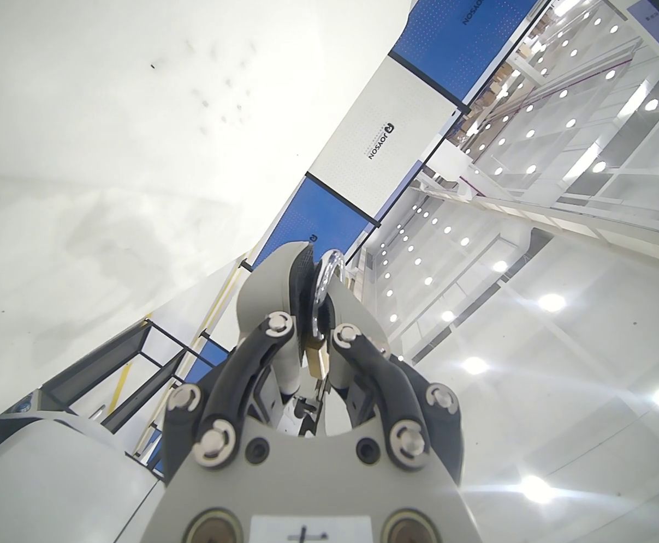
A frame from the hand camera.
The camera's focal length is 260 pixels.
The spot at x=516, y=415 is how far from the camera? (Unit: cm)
approximately 688.1 centimetres
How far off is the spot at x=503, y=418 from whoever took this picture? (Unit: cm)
approximately 708.7 centimetres
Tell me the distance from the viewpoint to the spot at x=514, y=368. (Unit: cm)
approximately 749.9 centimetres
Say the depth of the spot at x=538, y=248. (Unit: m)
approximately 8.740 metres
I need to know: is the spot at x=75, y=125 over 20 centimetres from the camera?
no
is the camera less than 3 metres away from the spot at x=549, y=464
no
